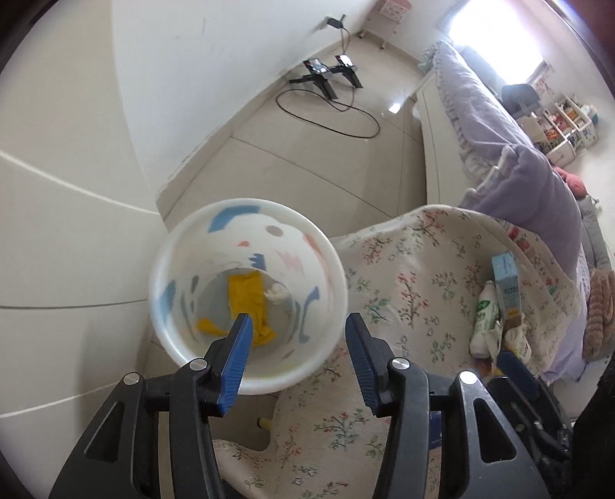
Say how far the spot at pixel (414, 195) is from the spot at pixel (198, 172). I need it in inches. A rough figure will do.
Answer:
~29 inches
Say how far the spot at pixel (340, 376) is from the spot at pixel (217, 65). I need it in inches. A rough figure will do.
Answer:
~22 inches
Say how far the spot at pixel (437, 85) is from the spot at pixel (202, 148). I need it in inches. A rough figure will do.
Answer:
~40 inches
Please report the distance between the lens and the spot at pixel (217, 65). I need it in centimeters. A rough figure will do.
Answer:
~33 centimeters
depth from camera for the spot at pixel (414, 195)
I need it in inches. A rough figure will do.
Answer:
~31 inches
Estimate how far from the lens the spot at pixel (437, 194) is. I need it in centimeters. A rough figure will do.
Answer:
~65 centimeters
